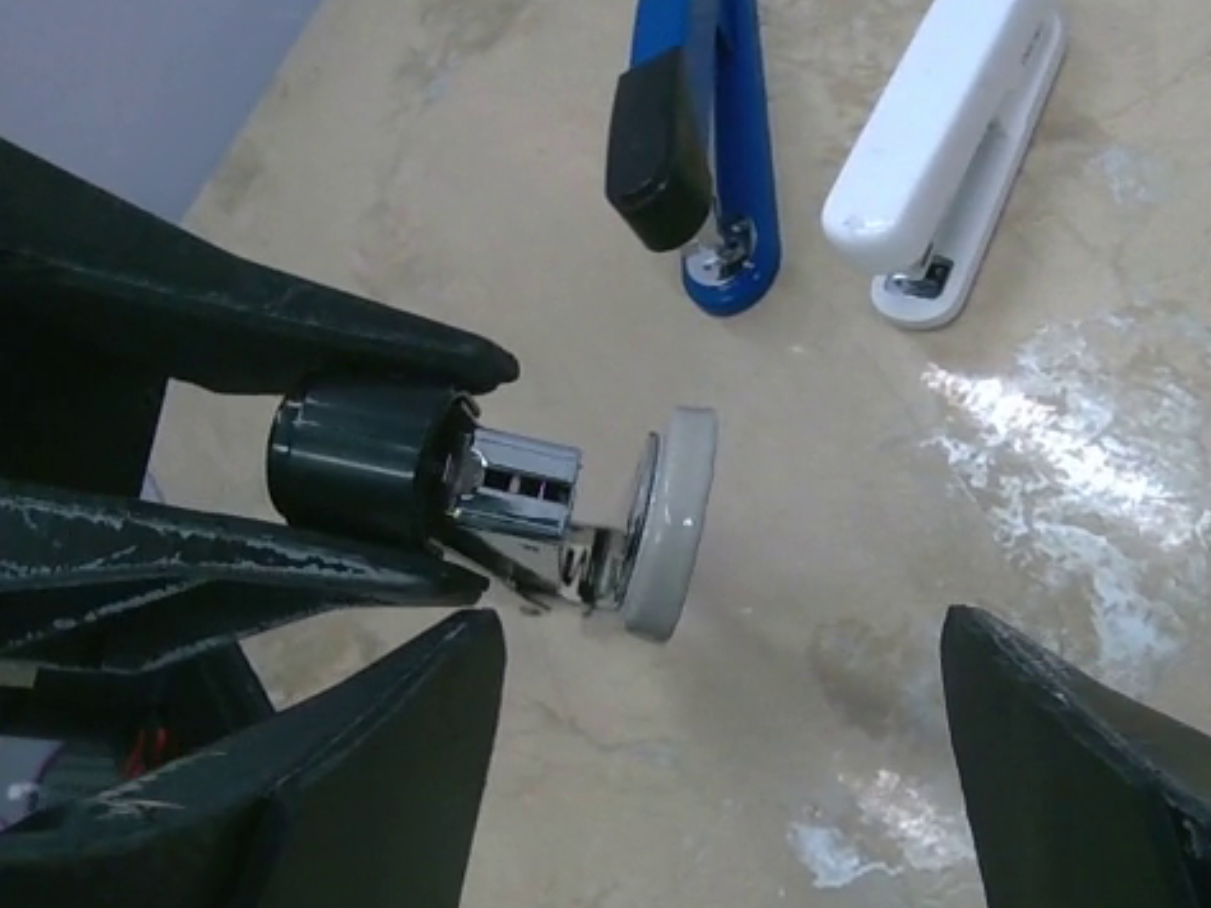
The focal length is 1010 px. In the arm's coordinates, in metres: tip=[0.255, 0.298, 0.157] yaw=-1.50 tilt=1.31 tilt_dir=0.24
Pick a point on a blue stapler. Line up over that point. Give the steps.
Blue stapler: pixel (692, 149)
Where the gripper would land: (716, 630)
Offset right in the image: about -0.061 m
Offset up in the image: about 0.180 m
Image right, in the arm's axes = (cos(yaw), sin(yaw)) = (cos(-1.50), sin(-1.50)) = (0.071, -0.997)
Image up, in the arm's axes = (-sin(yaw), cos(yaw)) = (0.997, 0.071)
Move = offset right * image right + offset up * image up = -0.061 * (0.071, -0.997) + 0.180 * (0.997, 0.071) = (0.175, 0.074) m
New position = tip + move = (0.255, 0.298) + (0.175, 0.074) = (0.430, 0.372) m
Length of the move = sqrt(0.175^2 + 0.074^2) = 0.190 m
Already lined up (within 0.02 m)? 0.190 >= 0.02, so no
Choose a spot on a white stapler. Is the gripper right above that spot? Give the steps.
White stapler: pixel (919, 195)
Where the gripper would land: (716, 630)
Offset right in the image: about 0.007 m
Offset up in the image: about 0.137 m
Image right, in the arm's axes = (cos(yaw), sin(yaw)) = (cos(-1.50), sin(-1.50)) = (0.071, -0.997)
Image up, in the arm's axes = (-sin(yaw), cos(yaw)) = (0.997, 0.071)
Move = offset right * image right + offset up * image up = 0.007 * (0.071, -0.997) + 0.137 * (0.997, 0.071) = (0.137, 0.003) m
New position = tip + move = (0.255, 0.298) + (0.137, 0.003) = (0.392, 0.301) m
Length of the move = sqrt(0.137^2 + 0.003^2) = 0.137 m
Lined up (within 0.02 m)? 0.137 >= 0.02, so no
